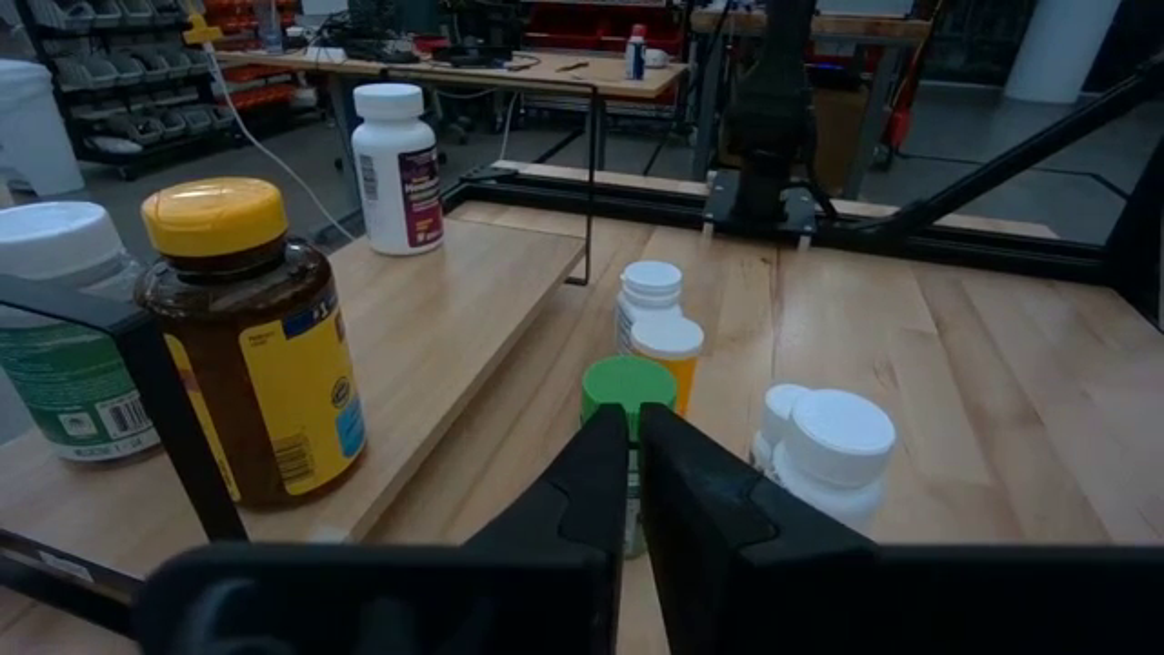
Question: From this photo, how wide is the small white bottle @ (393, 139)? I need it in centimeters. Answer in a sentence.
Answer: To grasp the small white bottle @ (393, 139), the gripper must open about 6.5 cm.

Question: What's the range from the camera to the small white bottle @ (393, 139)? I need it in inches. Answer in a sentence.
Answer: In camera coordinates, the small white bottle @ (393, 139) has a depth of 17.6 in.

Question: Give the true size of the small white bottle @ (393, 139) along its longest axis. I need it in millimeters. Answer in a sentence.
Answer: The true length of the small white bottle @ (393, 139), not its pixel size, is 131 mm.

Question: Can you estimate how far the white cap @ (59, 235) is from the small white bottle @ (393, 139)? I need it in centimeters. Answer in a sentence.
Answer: The white cap @ (59, 235) lies at a distance from the small white bottle @ (393, 139) of about 24.3 cm.

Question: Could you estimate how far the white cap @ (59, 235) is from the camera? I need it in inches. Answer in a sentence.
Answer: Seen from the camera, the white cap @ (59, 235) lies at a depth of 9.4 in.

